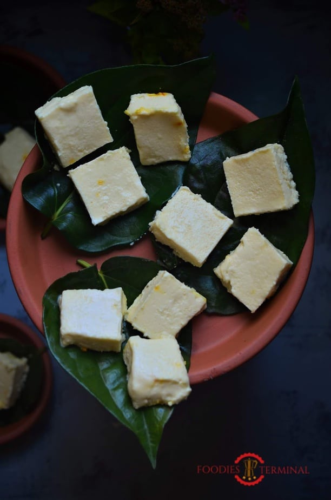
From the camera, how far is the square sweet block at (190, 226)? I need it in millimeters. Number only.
469

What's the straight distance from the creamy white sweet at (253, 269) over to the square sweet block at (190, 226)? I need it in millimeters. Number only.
44

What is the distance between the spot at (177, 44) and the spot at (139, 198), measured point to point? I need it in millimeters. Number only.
100

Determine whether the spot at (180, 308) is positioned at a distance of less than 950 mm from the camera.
Yes

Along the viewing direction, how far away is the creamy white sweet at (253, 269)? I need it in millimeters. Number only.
462

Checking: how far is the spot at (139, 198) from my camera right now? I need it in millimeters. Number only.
468

